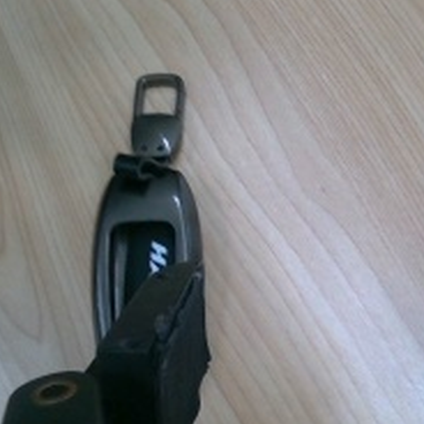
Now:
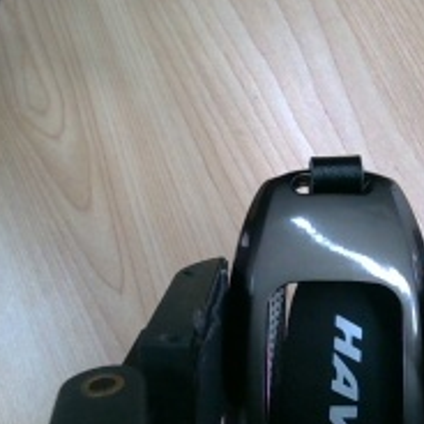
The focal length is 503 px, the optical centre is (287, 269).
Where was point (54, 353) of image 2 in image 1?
out of view
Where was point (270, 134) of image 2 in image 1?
[193, 165]
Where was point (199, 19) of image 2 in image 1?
[114, 56]
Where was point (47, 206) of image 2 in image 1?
out of view
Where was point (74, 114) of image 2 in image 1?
out of view
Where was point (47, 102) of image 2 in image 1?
out of view
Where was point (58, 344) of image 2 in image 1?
out of view
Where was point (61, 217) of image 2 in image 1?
out of view
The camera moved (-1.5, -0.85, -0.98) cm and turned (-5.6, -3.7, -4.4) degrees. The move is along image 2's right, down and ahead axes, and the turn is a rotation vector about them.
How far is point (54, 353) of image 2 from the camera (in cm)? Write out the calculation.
Match in image 1: out of view, so can't triangulate
Depth by eye ≈ 21.0 cm
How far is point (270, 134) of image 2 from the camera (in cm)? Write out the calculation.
Match in image 1: (193, 165)
Lens distortion: small
With the camera's turn undone = (193, 165) rotated by (5.6, 3.7, 4.4) degrees = (235, 108)
Shift in x = 235 - 270 = -35 px
Pixels from centre = 235 - 287 = -52 px
Depth = (focal length × move right - pixels from centre × move ahead) / shift = (503 × (-1.5) - (-52) × (-0.98)) / (-35) = (-754.5 - 50.96) / (-35) = -805.46 / (-35) = 23.0 cm
